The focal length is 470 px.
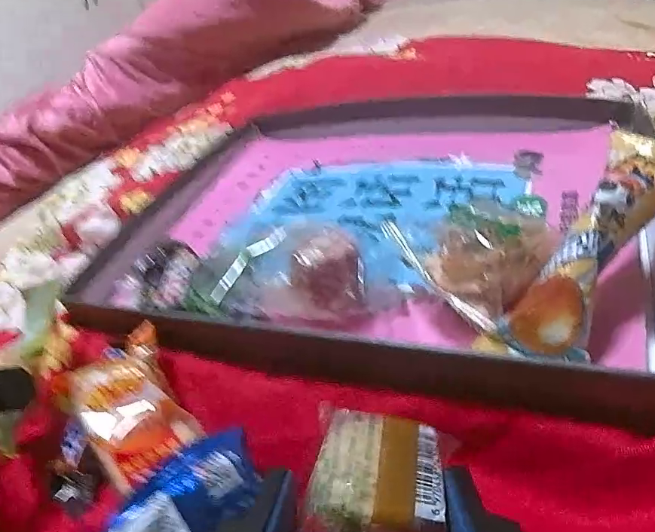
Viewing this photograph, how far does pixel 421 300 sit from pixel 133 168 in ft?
1.21

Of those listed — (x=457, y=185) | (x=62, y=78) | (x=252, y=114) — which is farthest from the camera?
(x=62, y=78)

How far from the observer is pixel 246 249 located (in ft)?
0.63

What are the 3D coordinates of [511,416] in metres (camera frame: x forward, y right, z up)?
(0.121, 0.053, -0.042)

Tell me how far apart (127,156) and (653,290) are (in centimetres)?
49.6

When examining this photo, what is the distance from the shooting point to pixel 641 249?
0.17 meters

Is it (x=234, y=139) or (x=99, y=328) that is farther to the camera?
(x=234, y=139)

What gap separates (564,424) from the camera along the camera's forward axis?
11.3cm

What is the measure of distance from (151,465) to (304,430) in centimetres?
5.5

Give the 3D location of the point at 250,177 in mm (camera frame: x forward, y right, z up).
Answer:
(343, -58, 68)

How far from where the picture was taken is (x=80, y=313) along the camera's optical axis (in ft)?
0.75

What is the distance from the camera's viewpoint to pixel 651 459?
9.6cm

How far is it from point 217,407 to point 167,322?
4.4cm

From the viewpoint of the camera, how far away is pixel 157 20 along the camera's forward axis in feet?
2.38

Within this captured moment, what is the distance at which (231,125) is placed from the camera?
477 millimetres

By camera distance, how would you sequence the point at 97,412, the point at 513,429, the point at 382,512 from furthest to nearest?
the point at 97,412
the point at 513,429
the point at 382,512

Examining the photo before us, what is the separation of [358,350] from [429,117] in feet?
0.76

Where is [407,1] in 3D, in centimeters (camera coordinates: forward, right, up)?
(140.0, 24.4, 93.3)

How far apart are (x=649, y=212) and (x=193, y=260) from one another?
193 millimetres

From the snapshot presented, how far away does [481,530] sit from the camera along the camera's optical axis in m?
0.08

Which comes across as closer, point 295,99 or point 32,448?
point 32,448

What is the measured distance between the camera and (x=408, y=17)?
0.99 metres

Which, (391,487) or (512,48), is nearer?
(391,487)
